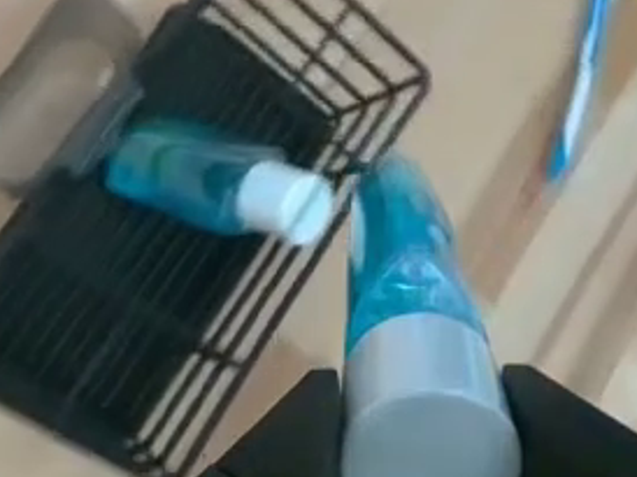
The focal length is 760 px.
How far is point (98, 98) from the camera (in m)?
0.206
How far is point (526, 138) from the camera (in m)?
0.387
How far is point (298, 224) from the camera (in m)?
0.231
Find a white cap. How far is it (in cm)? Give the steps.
Position in the image: (287, 198)
Endpoints: (238, 187), (330, 218)
Size in the image = sqrt((330 - 238)^2 + (218 - 187)^2) = 97 px
True size: about 3.0 cm
Distance = focal length * true size / size in the image = 760 * 3.0 / 97 = 23.5 cm
